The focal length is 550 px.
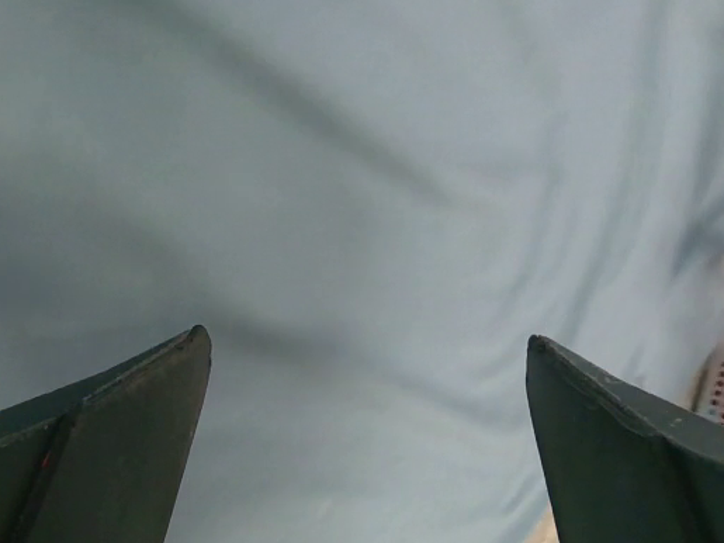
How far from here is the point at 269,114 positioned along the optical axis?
0.196 metres

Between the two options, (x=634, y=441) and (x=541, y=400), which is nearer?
(x=634, y=441)

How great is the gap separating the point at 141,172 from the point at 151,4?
1.93 inches

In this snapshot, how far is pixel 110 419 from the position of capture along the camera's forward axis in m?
0.099

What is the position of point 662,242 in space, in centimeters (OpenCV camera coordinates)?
(24.9, -2.4, 44.2)

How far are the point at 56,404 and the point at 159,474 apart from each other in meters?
0.034

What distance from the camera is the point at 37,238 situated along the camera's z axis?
15.7 cm

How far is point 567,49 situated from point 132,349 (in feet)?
0.896

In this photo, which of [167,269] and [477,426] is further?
[477,426]

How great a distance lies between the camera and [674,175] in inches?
17.10

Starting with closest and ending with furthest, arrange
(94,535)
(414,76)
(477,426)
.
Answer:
(94,535)
(414,76)
(477,426)

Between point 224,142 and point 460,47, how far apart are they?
0.126 metres

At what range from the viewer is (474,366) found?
0.302m

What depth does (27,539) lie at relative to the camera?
0.253ft

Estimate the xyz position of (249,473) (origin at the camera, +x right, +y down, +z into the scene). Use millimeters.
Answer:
(-44, 80, 218)

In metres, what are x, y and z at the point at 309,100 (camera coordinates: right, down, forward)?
(-0.019, -0.063, 0.205)

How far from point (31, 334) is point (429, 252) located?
164 millimetres

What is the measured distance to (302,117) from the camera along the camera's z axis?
0.672 ft

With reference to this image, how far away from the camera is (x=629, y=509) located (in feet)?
0.269

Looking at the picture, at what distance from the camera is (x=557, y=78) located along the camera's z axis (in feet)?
0.997

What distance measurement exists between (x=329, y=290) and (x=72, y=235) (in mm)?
97

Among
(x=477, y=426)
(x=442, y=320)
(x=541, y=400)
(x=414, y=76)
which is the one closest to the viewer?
(x=541, y=400)

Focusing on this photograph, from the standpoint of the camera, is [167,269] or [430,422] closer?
[167,269]
